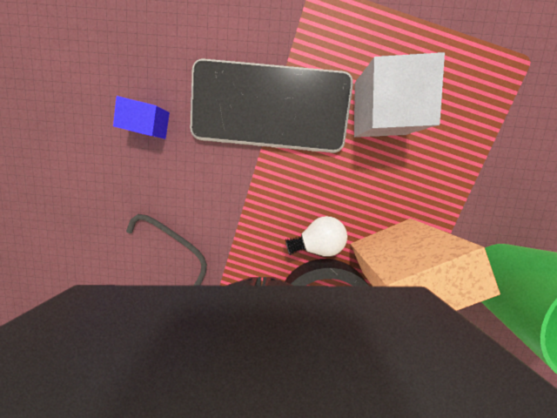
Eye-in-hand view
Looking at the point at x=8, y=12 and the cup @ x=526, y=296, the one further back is the point at x=8, y=12.
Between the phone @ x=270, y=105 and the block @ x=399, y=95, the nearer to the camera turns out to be the block.
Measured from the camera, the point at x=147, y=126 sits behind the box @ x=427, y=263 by fifty millimetres.
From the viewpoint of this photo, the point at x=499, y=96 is two hundred ten millimetres away.
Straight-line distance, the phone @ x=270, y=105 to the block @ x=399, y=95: one hundred five millimetres.
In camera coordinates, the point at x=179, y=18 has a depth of two hundred ten millimetres.
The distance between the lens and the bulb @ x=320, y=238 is two hundred two millimetres.
